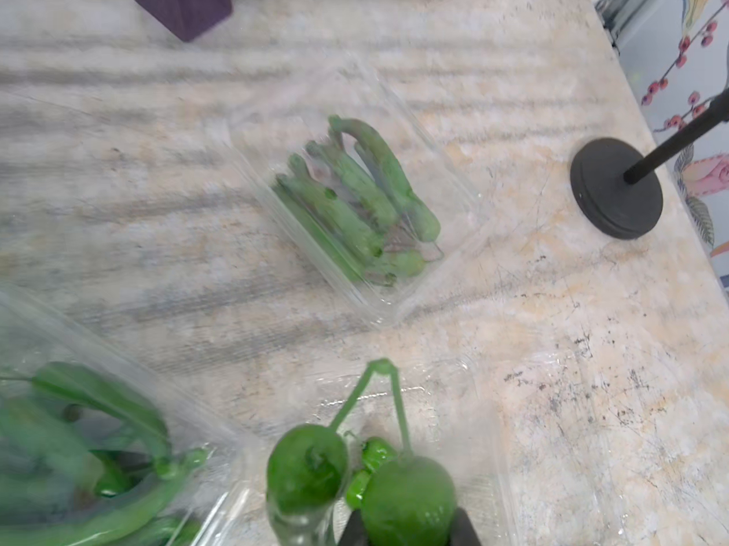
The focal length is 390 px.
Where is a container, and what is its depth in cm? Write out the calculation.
Pixel: (279, 122)
Opposite edges: (274, 84), (440, 283)
Size in the image = √((440 − 274)² + (283 − 84)²) = 259 px
True size ≈ 21.6 cm
Depth = focal length × true size / size in the image = 390 × 21.6 / 259 = 32.5 cm
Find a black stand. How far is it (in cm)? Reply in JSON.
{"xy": [615, 182], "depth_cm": 41.3}
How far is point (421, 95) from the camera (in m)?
0.39
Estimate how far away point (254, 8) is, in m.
0.35
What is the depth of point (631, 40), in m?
0.56
